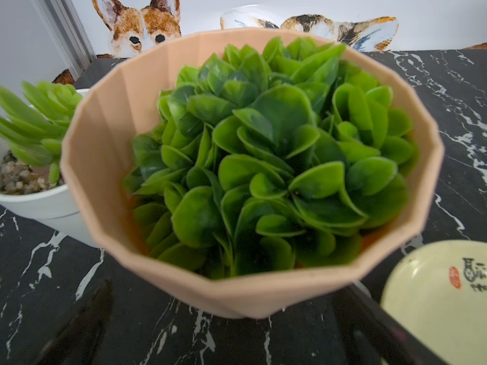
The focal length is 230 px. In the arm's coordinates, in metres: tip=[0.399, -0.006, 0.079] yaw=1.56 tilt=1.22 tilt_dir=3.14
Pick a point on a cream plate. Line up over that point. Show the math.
Cream plate: at (470, 294)
Where the gripper would land: (229, 324)
Error right in the picture ≈ 0.147 m
Error up in the picture ≈ 0.011 m
Picture right, in the arm's axes = (cos(yaw), sin(yaw)) = (cos(1.56), sin(1.56)) = (0.011, 1.000)
Picture up, in the arm's axes = (-sin(yaw), cos(yaw)) = (-1.000, 0.011)
Move = error right × picture right + error up × picture up = 0.147 × (0.011, 1.000) + 0.011 × (-1.000, 0.011) = (-0.009, 0.147) m
Goal = tip + move = (0.399, -0.006) + (-0.009, 0.147) = (0.390, 0.141) m
Length of the move = √((-0.009)² + 0.147²) = 0.147 m
Lined up before the move (within 0.02 m)? 0.147 ≥ 0.02, so no
